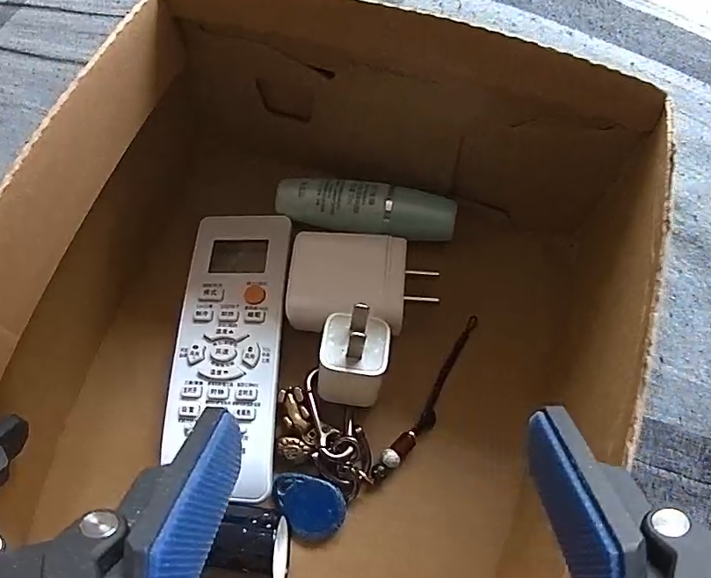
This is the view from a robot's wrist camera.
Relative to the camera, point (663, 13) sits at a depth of 33.1 cm.
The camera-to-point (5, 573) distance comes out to 6.8 cm.
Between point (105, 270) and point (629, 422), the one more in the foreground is point (629, 422).
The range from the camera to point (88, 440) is 23.3 cm.
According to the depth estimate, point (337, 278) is 23.2 cm from the camera.
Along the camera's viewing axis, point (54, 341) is 21.2 cm out.
